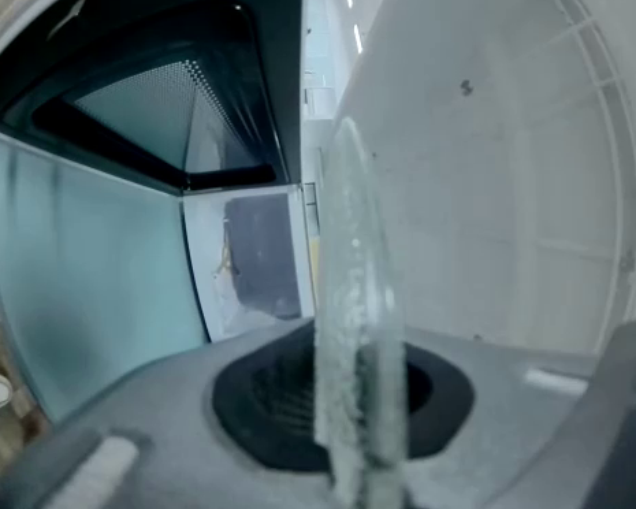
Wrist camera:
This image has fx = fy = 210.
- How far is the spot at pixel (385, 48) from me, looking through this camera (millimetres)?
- I'd estimate 2042 mm.
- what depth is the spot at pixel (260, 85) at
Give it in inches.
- Around 4.0 in.
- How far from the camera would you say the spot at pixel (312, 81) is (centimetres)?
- Roughly 432.0 cm from the viewpoint.
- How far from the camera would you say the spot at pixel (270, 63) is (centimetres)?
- Maybe 8.2 cm.
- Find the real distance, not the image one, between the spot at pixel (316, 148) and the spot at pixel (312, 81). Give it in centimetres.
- Close to 201.0 cm.
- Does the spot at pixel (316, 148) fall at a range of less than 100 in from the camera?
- no
